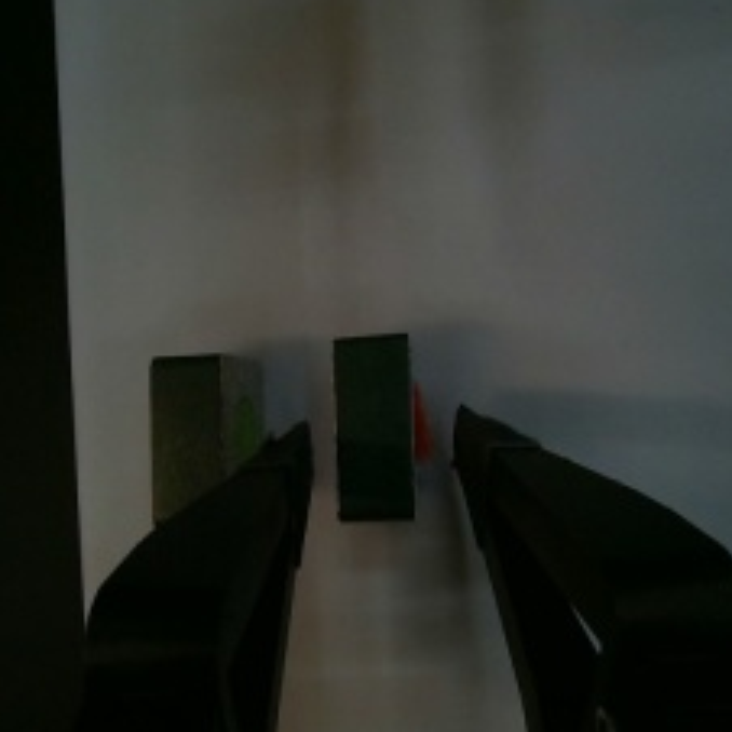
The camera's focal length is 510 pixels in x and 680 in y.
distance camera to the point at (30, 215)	18.6 centimetres
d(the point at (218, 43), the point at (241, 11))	1.2 centimetres
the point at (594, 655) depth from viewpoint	10.4 centimetres
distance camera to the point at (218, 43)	17.9 centimetres
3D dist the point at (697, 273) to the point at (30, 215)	23.0 centimetres
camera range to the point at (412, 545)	16.5 centimetres
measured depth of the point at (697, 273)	15.8 centimetres
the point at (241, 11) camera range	17.9 centimetres
